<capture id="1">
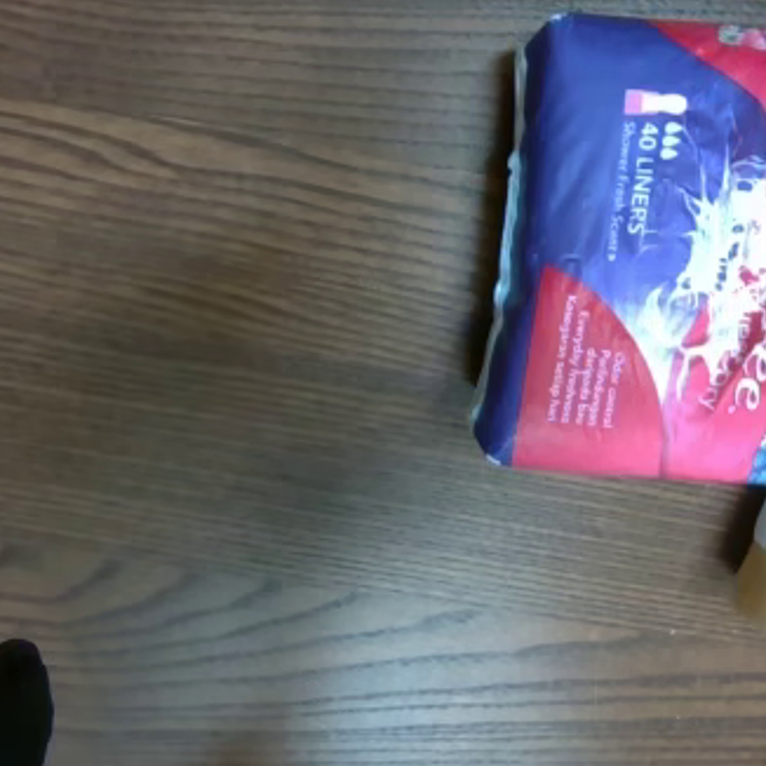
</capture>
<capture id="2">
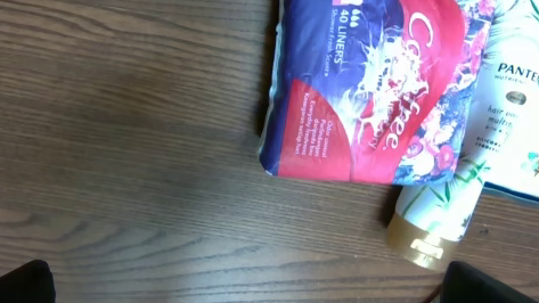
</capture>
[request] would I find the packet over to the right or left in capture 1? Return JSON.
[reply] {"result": "right"}
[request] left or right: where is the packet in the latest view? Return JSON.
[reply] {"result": "right"}
